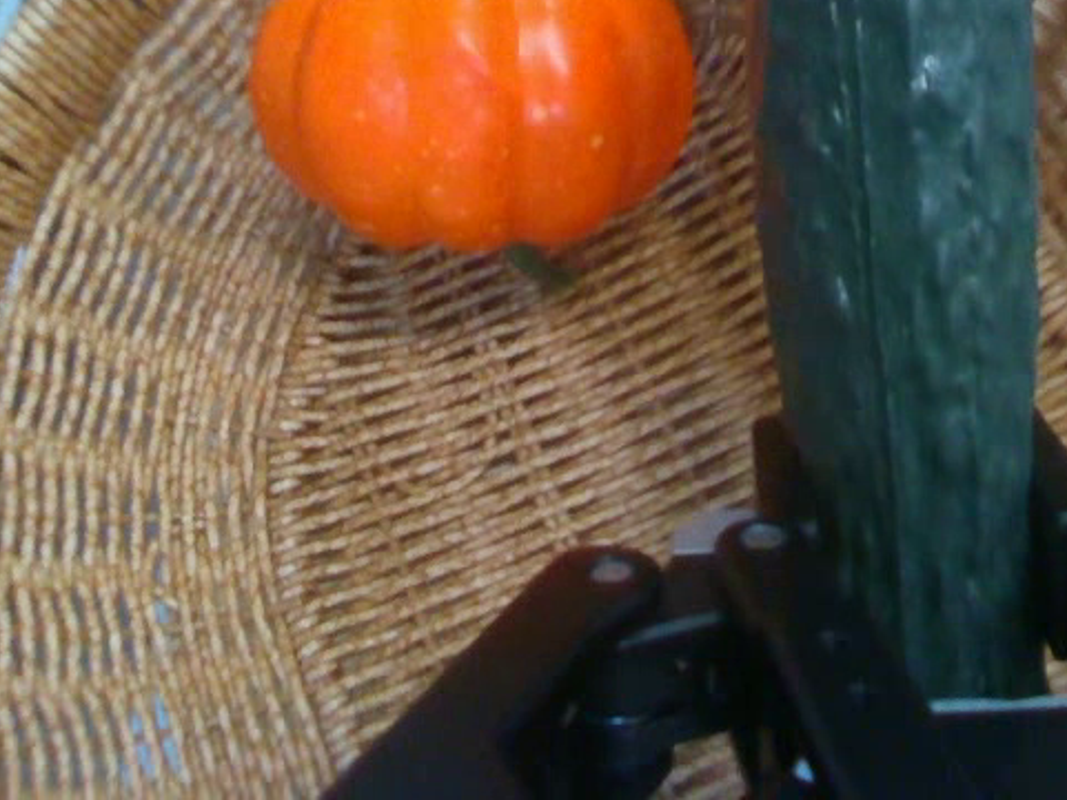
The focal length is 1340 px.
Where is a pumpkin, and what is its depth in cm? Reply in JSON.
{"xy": [473, 83], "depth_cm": 22.8}
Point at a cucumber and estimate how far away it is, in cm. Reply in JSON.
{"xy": [897, 180], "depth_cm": 14.5}
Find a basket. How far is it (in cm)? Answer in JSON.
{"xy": [147, 468], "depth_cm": 28.1}
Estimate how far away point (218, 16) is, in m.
0.278
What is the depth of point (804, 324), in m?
0.155
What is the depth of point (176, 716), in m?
0.264
